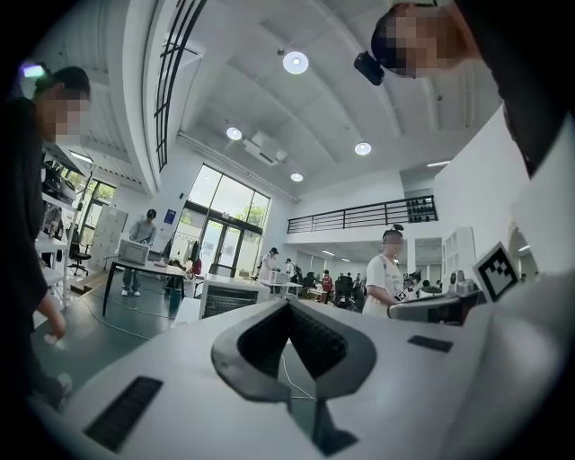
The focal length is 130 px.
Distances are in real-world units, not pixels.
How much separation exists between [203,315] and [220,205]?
5511mm

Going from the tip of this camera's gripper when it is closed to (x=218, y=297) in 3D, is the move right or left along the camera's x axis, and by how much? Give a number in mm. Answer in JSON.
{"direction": "left", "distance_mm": 418}

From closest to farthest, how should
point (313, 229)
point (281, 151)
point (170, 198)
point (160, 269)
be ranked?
point (160, 269), point (170, 198), point (281, 151), point (313, 229)

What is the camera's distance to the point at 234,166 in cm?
537.6

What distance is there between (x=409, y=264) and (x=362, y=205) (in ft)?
8.809

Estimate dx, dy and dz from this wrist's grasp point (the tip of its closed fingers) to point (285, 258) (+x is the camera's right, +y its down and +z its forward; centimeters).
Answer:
(-4.2, 128.0, 700.4)

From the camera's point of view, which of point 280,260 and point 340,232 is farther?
point 280,260

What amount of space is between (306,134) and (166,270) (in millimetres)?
6054

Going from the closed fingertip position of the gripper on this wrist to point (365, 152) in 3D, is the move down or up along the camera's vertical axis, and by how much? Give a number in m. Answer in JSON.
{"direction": "up", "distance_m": 2.853}

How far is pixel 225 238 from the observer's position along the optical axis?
5479mm

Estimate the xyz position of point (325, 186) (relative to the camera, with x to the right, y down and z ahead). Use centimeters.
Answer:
(196.3, -231.0, 639.0)

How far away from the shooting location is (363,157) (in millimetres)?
5189

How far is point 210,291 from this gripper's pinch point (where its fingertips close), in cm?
81.7

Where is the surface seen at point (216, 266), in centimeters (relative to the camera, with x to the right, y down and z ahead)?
(-129.3, 61.8, 233.4)

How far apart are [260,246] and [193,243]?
292.8 cm

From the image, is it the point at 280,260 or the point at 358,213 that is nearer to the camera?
the point at 358,213

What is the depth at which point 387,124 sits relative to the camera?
136.04 inches

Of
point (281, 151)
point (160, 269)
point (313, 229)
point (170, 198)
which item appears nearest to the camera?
point (160, 269)

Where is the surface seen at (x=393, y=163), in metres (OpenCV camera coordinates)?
(4.301, -2.761, 4.248)

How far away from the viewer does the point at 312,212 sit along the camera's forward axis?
21.227ft

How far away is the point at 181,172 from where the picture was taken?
13.888ft

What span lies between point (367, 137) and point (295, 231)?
5.249 metres

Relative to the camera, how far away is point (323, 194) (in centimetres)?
631.1

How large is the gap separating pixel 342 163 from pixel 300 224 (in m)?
3.586

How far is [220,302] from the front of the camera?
2.442 feet

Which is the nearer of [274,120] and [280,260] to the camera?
[274,120]

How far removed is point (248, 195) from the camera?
634.7cm
